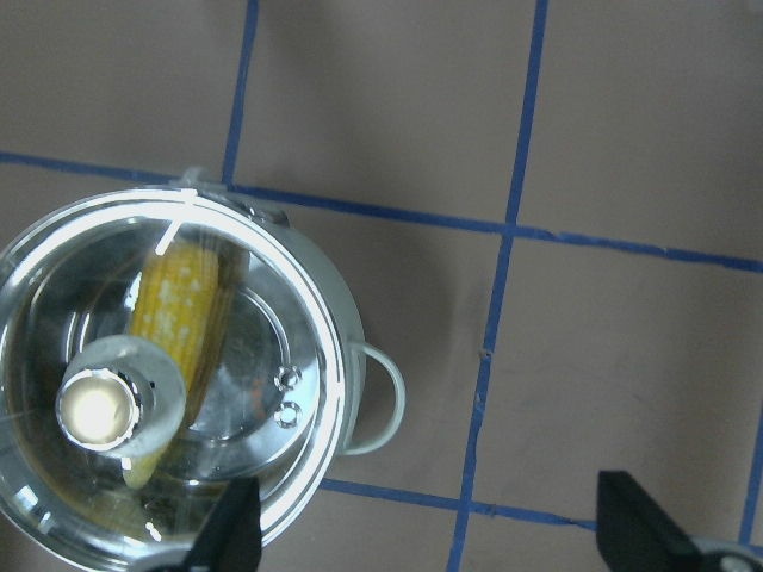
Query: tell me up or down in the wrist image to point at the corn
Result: up
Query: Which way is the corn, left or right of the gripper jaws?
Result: left
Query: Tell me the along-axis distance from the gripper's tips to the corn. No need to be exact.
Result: 9 inches
